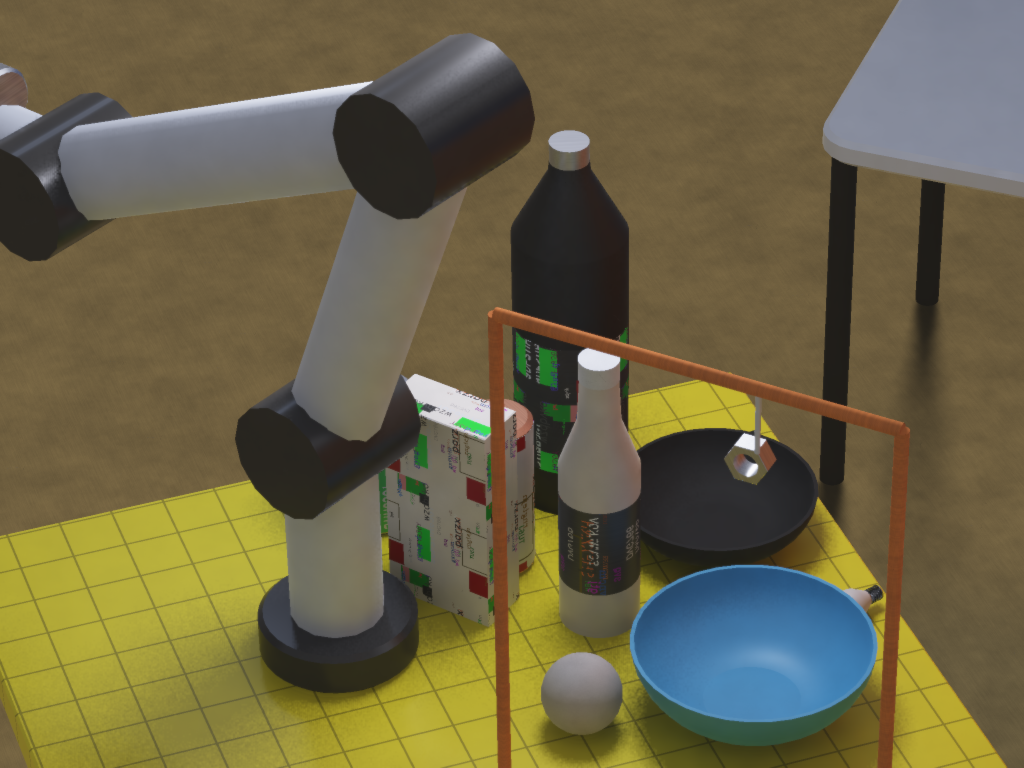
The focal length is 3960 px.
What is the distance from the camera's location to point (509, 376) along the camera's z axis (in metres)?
4.658

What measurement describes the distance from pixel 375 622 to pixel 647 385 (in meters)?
1.789

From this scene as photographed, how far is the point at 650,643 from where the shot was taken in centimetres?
285.8

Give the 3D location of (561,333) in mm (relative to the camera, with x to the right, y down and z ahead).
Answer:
(30, -31, 2440)

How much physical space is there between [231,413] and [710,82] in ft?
3.052

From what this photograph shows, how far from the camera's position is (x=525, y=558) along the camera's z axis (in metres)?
2.970

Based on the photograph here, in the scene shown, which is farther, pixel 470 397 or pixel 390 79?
pixel 470 397

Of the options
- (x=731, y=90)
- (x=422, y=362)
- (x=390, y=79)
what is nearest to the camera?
(x=390, y=79)

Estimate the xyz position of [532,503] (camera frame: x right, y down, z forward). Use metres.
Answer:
(0.015, 0.089, 2.952)

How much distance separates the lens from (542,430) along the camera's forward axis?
2.996 meters

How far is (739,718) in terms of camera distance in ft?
9.033

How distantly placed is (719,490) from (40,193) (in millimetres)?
600

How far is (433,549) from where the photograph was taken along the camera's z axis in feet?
9.574

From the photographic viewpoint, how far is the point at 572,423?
9.793ft

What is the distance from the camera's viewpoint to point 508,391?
15.203ft

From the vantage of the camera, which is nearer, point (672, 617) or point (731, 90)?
point (672, 617)

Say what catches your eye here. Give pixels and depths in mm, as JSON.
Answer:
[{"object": "box", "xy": [451, 504], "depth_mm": 2882}, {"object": "bottle", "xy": [567, 291], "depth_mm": 2915}]

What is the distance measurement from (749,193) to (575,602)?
2119 mm
